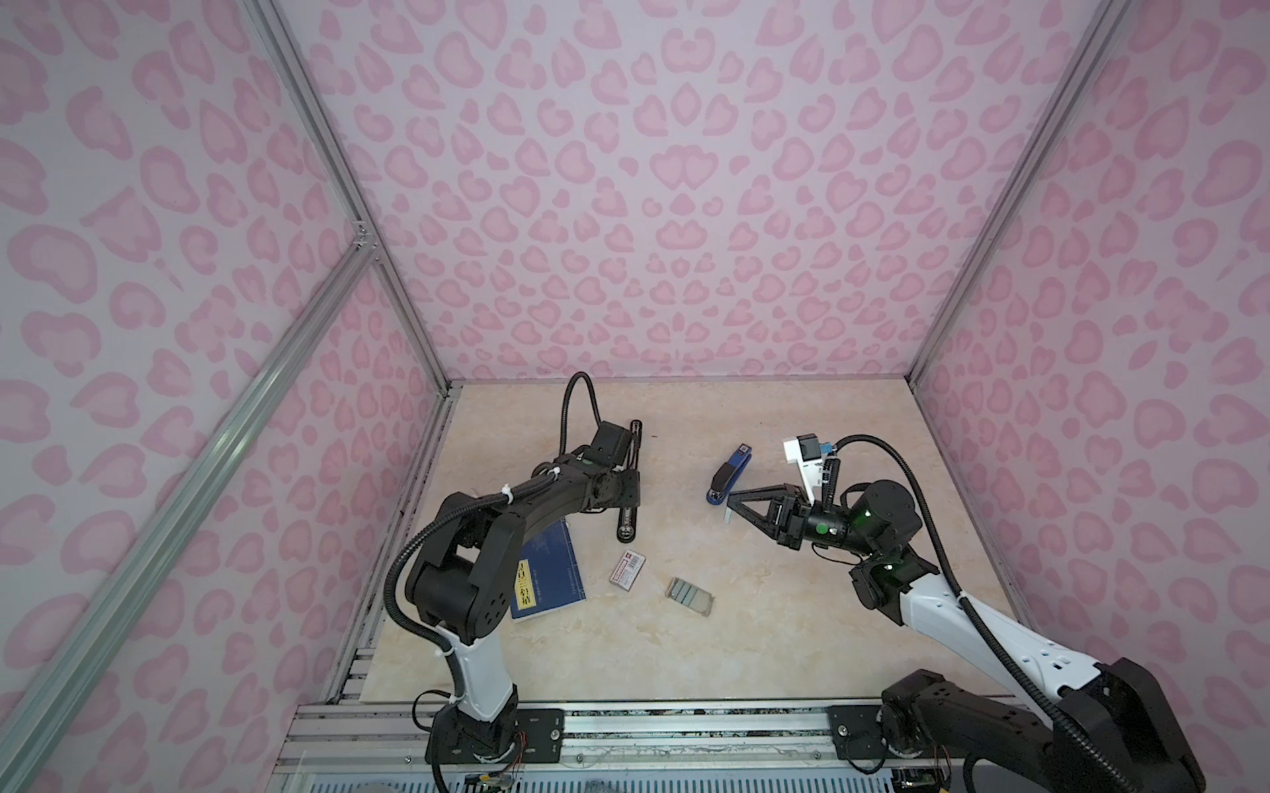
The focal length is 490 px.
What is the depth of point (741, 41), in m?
0.75
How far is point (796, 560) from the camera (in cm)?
93.4
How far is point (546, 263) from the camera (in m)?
1.02
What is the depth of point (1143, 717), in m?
0.42
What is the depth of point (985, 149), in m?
0.87
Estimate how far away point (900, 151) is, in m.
0.87
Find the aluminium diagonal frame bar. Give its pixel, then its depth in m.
(153, 544), 0.525 m
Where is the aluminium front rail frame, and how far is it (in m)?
(788, 749), 0.735 m
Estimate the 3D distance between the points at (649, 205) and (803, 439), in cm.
55.3
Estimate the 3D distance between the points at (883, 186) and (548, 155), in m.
0.61
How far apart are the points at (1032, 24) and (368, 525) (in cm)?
139.3
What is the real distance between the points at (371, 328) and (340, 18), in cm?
48.9
